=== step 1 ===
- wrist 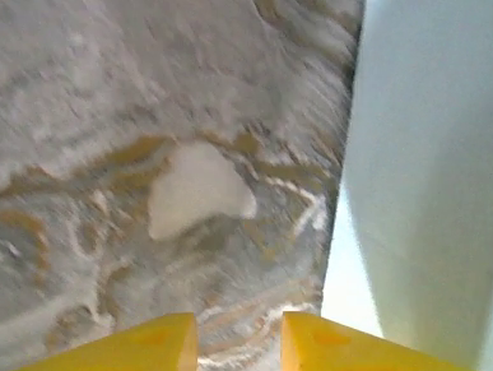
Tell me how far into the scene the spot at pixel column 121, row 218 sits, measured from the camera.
8.8 centimeters
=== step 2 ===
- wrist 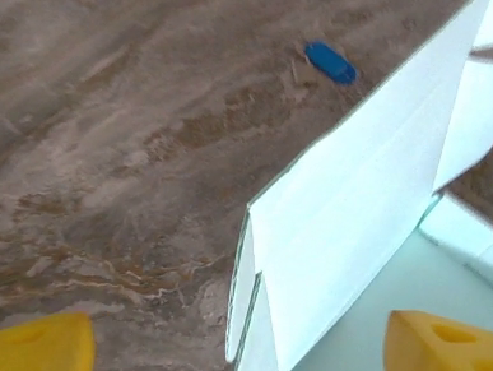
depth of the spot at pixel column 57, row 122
35.5 centimeters
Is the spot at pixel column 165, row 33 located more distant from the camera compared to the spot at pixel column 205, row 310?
Yes
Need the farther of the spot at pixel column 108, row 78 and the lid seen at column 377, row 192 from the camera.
The spot at pixel column 108, row 78
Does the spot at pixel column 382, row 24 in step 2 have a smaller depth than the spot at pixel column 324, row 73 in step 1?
No
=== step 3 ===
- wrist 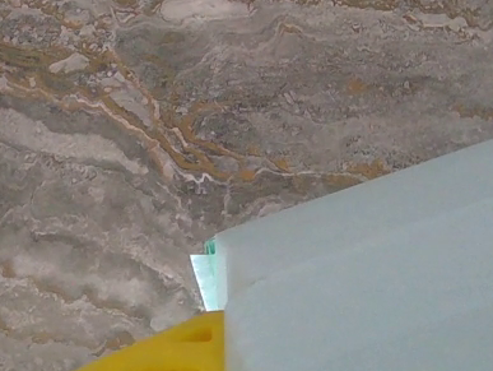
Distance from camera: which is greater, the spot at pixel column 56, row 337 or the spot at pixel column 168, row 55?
The spot at pixel column 168, row 55
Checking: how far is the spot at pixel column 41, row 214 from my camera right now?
19.3 centimeters
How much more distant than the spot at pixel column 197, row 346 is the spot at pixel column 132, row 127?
12.7 centimeters
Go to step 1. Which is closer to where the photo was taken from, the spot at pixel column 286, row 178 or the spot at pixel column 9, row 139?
The spot at pixel column 9, row 139
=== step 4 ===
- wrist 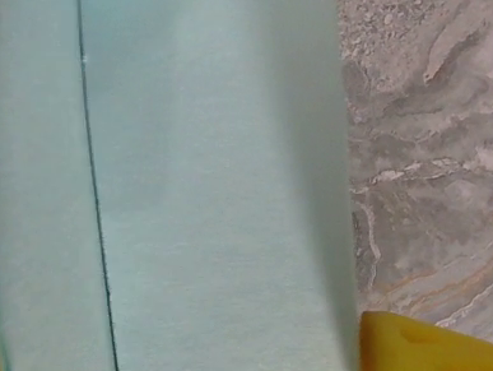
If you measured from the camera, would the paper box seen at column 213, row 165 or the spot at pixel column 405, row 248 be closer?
The paper box seen at column 213, row 165
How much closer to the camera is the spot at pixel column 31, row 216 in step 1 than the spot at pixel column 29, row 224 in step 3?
11.2 centimeters
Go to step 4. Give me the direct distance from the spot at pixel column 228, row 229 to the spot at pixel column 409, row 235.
11.9 centimeters
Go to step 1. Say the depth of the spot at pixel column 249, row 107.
9.2 centimeters
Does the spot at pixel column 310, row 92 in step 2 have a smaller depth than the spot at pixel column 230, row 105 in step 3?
No
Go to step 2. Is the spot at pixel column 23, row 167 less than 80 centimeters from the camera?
Yes
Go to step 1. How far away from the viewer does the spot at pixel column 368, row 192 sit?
9.8 centimeters
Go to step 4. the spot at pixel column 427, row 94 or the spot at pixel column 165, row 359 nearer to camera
The spot at pixel column 165, row 359
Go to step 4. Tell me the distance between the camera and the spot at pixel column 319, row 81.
7.5 centimeters
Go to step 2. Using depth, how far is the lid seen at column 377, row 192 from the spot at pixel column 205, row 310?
13.3 centimeters
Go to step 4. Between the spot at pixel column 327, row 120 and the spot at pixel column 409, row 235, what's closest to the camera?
The spot at pixel column 327, row 120
